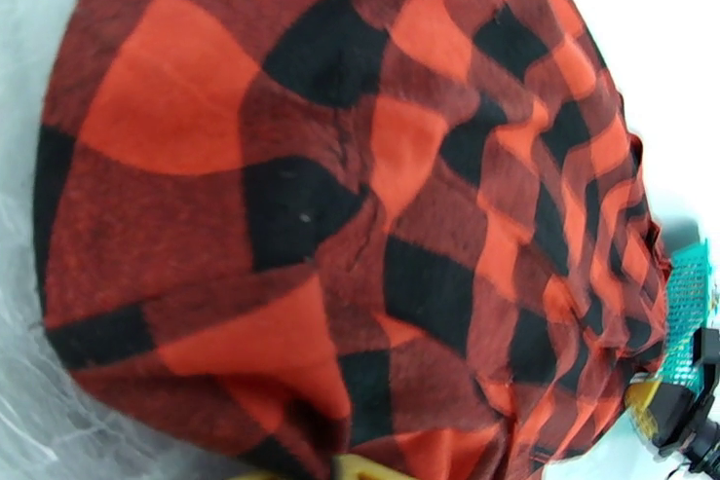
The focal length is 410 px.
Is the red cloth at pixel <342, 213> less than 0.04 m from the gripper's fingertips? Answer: No.
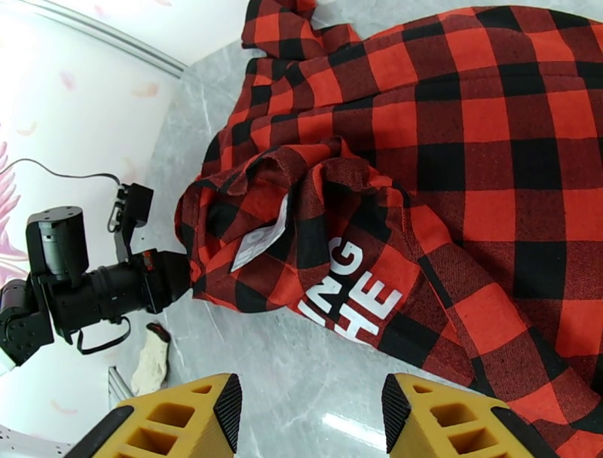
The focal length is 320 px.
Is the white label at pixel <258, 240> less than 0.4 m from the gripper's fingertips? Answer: Yes.
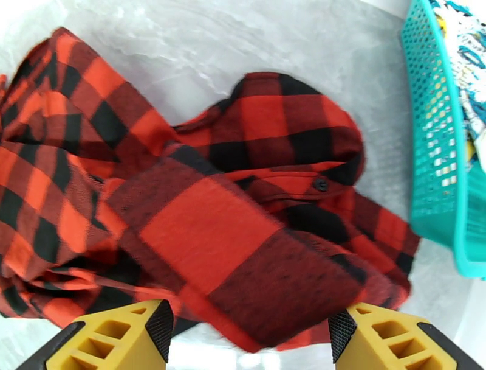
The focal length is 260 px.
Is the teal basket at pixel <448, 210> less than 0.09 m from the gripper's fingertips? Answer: No.
